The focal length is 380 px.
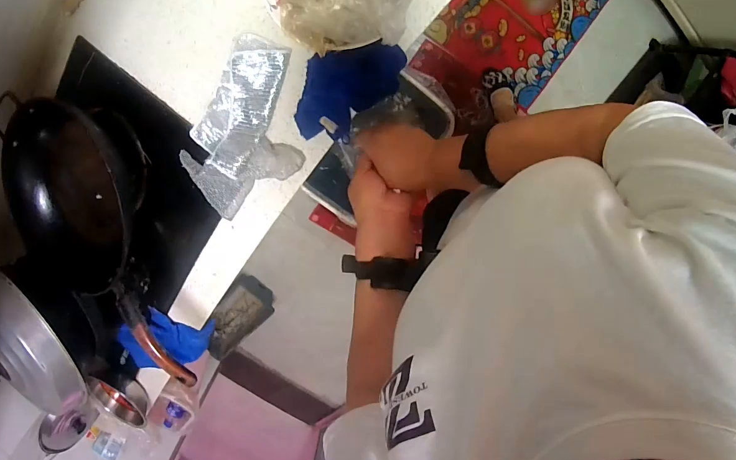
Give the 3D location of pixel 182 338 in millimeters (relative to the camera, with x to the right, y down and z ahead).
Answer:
(-401, 238, 738)

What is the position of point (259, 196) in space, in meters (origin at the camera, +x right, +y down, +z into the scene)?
(-0.171, -0.052, 0.587)

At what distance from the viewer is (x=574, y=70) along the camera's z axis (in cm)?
115.9

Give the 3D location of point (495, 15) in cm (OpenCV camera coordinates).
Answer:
(43.1, -71.9, 109.3)

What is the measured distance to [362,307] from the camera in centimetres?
44.6

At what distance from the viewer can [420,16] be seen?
0.457 metres

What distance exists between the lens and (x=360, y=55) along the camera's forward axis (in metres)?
0.465

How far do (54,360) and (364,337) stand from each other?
1.923 ft

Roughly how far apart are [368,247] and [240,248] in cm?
29.4

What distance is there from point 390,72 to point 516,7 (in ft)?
3.068

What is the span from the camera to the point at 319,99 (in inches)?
19.60

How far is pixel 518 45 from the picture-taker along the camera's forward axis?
3.733 ft

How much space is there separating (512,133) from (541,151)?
1.42 inches

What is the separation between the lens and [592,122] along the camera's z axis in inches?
11.16

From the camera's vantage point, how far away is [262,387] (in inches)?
90.44

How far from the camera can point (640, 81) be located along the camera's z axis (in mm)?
1087

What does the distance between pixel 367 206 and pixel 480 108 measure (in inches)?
37.04
